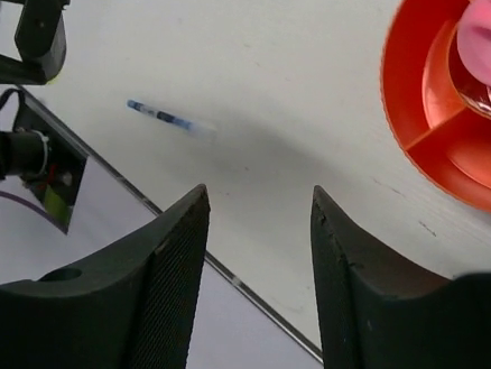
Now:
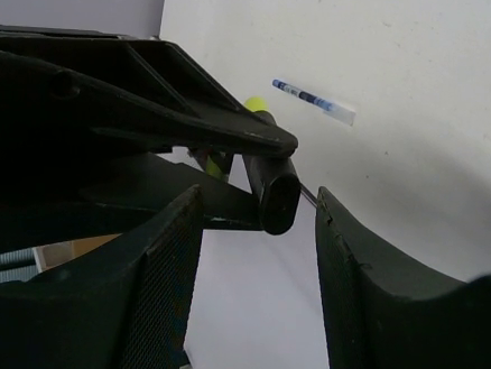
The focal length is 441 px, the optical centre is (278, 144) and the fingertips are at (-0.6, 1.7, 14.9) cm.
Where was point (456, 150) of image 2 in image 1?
[313, 161]
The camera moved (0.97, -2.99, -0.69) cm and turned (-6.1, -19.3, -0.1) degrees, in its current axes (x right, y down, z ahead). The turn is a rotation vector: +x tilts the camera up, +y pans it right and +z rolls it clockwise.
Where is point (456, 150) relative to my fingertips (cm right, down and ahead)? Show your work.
In image 1: (313, 161)
Lens distortion: small
With the camera's turn undone = (313, 161) rotated by (6.1, 19.3, 0.1) degrees = (473, 113)
Disparity in y = 113 - 150 = -37 px
Pixels from centre = 113 - 144 = -31 px
Depth = (focal length * move down - pixels from centre * move ahead) / disparity = (441 * (-2.99) - (-31) * (-0.69)) / (-37) = (-1318.59 - 21.39) / (-37) = -1339.98 / (-37) = 36.2 cm
Right of the camera: about 14.8 cm
Down from the camera: about 0.5 cm
Offset = (right, down, depth) - fingertips = (14.8, 0.5, 36.2) - (-0.6, 1.7, 14.9) = (15.4, -1.2, 21.3) cm
Between the fingers? no
